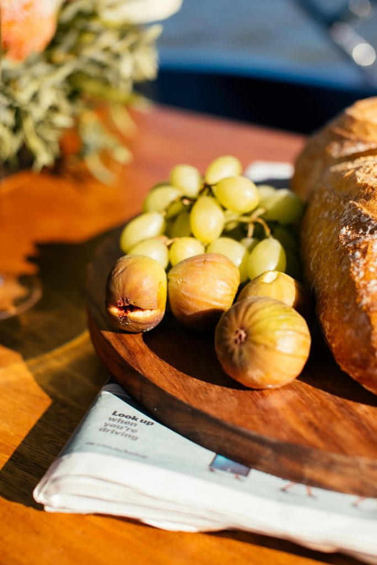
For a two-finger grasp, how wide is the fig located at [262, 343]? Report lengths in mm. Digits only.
47
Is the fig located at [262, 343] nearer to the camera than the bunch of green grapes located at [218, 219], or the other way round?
fig
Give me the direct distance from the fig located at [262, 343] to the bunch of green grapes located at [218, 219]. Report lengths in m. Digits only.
0.106
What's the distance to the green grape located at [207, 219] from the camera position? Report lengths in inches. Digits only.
17.2
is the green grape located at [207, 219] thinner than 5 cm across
yes
